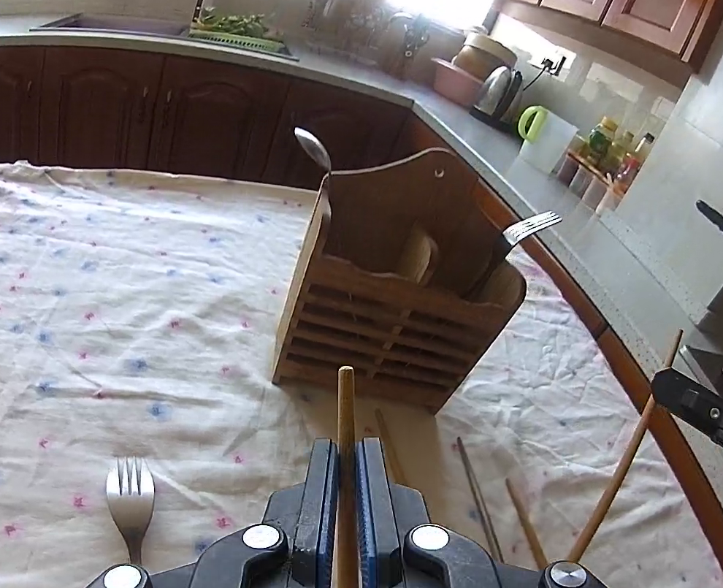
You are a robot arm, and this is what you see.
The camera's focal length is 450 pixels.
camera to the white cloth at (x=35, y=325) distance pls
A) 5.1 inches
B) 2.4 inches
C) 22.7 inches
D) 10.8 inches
D) 10.8 inches
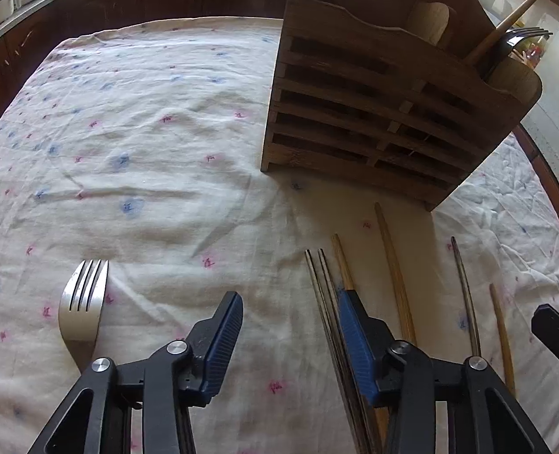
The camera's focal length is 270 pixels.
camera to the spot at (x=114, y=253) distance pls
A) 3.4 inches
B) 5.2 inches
B) 5.2 inches
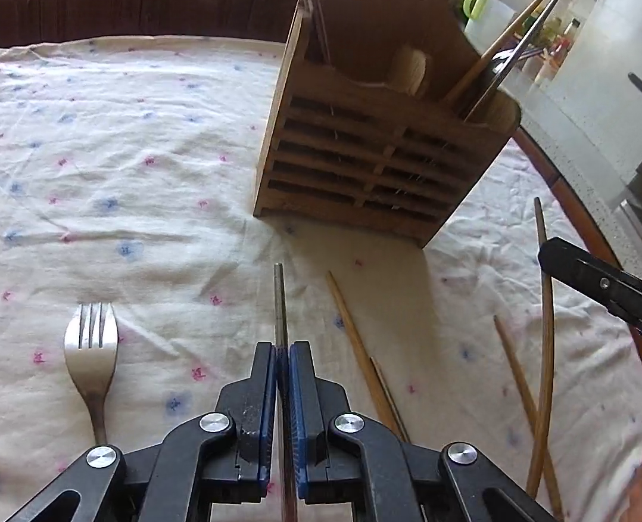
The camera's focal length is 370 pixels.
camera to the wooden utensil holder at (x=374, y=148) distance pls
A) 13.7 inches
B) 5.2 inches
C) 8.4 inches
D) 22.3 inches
C) 8.4 inches
